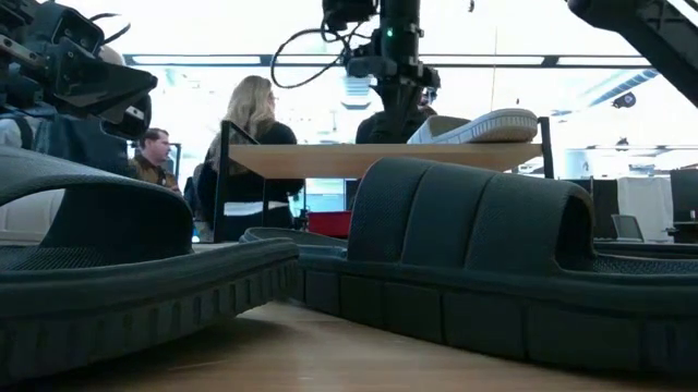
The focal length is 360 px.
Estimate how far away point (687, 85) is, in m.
0.400
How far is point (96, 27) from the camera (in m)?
0.390
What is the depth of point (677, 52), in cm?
38.6
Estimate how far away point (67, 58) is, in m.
0.334
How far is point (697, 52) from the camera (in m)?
0.381
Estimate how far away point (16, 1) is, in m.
0.376
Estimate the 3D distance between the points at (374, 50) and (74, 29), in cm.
34.6
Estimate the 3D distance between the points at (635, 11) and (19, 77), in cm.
64.7
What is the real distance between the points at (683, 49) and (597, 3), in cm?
10.5
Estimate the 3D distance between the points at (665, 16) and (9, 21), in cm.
65.0
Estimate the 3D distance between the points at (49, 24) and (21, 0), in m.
0.072
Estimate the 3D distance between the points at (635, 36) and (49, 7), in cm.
64.1
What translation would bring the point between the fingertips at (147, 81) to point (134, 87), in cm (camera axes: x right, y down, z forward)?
-1.1, 0.7, -0.3
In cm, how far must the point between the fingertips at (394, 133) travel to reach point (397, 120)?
2.4
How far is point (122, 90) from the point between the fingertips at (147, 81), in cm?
2.5
